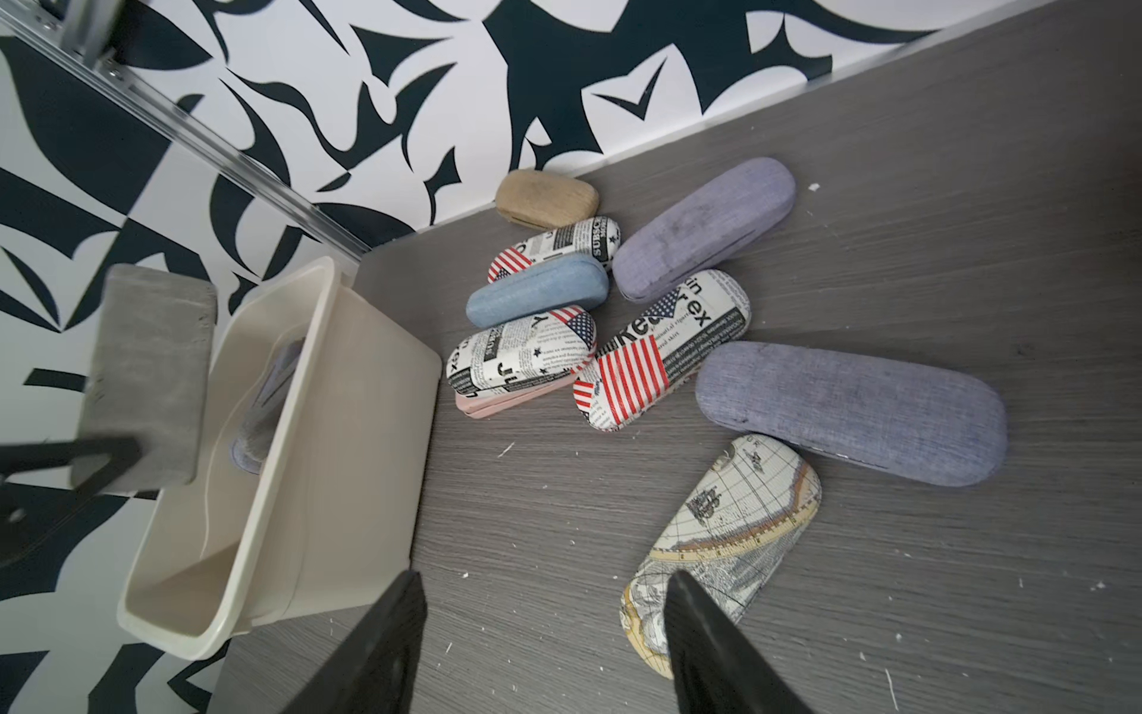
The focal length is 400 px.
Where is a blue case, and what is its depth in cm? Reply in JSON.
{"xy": [565, 281], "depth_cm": 37.8}
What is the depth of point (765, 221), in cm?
32.7
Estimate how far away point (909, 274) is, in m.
0.281
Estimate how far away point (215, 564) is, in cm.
41.4
